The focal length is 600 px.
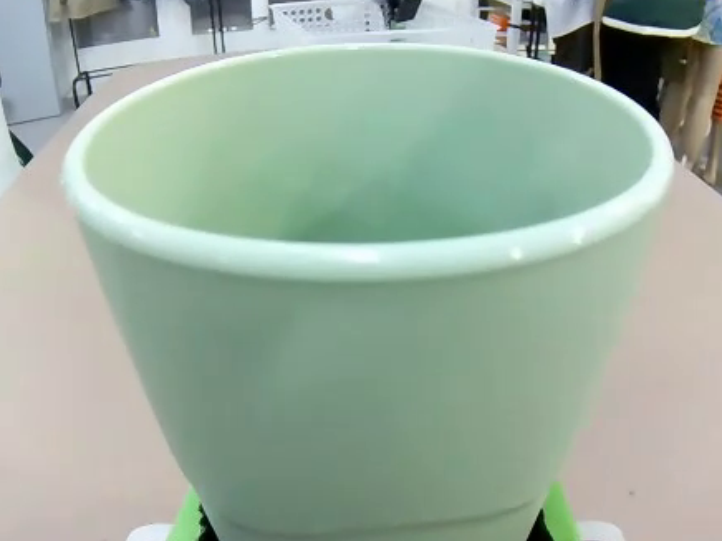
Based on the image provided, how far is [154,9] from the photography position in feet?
11.342

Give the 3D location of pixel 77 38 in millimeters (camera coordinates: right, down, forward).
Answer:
(-1873, -1544, 3464)

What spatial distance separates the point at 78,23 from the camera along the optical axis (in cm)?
341.7

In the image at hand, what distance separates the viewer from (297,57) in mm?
107

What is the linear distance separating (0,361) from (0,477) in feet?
0.274

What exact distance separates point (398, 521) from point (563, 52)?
2.184m

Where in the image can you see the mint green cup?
(365, 321)

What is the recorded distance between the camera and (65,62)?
3487mm

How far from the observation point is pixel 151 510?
20.5 cm

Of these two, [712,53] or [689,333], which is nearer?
[689,333]

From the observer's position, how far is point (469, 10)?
3710 mm

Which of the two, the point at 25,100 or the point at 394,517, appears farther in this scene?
the point at 25,100

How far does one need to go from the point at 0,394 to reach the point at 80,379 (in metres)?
0.044

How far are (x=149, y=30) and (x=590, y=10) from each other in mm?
2871

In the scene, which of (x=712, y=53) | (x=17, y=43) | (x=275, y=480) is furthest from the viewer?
(x=17, y=43)

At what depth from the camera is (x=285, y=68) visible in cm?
10.7

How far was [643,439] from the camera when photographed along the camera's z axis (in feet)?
0.750

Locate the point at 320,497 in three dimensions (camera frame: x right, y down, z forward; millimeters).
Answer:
(-5, 28, 71)
